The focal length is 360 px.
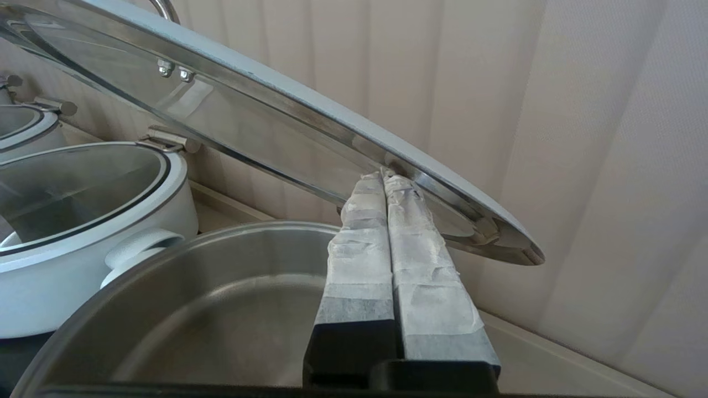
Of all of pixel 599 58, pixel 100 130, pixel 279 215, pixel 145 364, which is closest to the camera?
pixel 599 58

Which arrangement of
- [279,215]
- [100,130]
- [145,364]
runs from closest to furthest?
[145,364] → [279,215] → [100,130]

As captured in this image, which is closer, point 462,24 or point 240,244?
point 462,24

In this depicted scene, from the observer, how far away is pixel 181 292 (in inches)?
14.93

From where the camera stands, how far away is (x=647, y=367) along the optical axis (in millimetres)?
330

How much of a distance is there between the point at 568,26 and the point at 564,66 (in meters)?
0.030

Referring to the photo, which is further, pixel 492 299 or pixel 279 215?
pixel 279 215

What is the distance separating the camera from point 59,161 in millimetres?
583

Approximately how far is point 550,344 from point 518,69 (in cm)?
27.8

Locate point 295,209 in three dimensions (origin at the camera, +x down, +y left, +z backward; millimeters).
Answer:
(15, 90, -544)

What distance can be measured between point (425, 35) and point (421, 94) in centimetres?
5.5

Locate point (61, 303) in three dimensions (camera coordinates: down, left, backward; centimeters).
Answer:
(11.9, 33.1, -39.4)

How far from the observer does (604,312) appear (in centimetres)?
33.5

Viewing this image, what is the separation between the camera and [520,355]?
35.8 cm

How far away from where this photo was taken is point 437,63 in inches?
13.14

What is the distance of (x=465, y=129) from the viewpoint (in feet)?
1.129

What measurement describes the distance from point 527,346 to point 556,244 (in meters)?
0.115

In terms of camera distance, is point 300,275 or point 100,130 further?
point 100,130

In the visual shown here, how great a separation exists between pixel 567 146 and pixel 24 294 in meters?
0.564

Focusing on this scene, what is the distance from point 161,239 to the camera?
16.42 inches

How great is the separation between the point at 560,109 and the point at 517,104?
3.5cm

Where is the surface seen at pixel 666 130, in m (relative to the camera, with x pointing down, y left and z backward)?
(-0.052, -0.236, -0.259)

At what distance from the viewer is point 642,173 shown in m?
0.277
